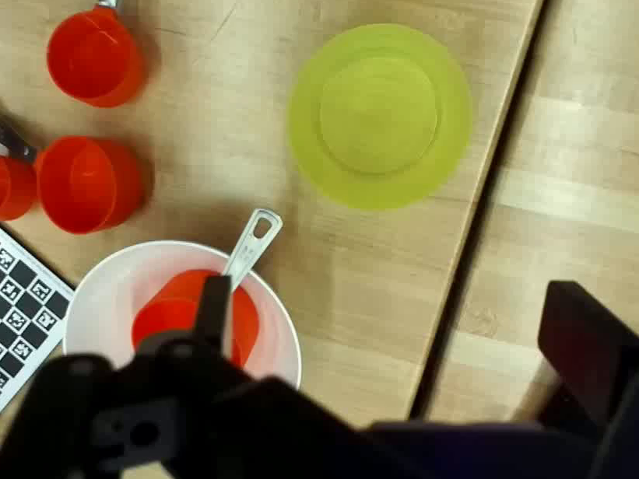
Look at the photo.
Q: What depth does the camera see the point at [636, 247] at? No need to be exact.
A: around 17 inches
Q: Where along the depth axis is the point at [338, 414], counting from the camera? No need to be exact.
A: around 19 inches
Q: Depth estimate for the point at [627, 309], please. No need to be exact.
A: around 17 inches
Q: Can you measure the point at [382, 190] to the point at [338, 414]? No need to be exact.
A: around 8 inches
